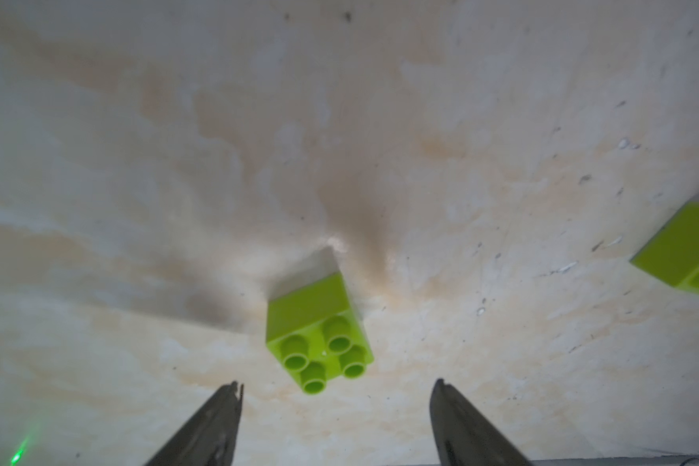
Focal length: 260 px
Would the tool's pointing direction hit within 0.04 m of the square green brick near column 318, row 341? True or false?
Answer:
True
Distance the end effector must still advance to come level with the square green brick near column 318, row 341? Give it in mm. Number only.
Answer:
6
